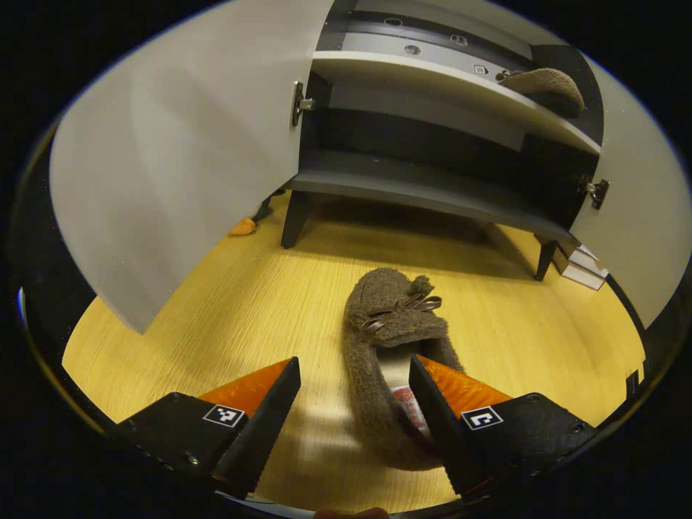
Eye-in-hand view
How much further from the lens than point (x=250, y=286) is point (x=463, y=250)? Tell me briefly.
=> Point (x=463, y=250) is farther from the camera than point (x=250, y=286) by 10.8 centimeters.
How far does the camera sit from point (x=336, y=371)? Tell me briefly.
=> The depth of point (x=336, y=371) is 18.2 centimeters.
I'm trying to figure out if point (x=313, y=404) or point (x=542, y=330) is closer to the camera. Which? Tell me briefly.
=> Of the two, point (x=313, y=404) and point (x=542, y=330), the one nearest the camera is point (x=313, y=404).
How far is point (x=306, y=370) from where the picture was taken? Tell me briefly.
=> In this image, the depth of point (x=306, y=370) is roughly 18.0 centimeters.
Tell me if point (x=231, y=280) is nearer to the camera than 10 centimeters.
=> nope
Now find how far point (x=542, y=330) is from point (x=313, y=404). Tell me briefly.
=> In the real scene, point (x=313, y=404) and point (x=542, y=330) are separated by 31.0 centimeters, point to point.
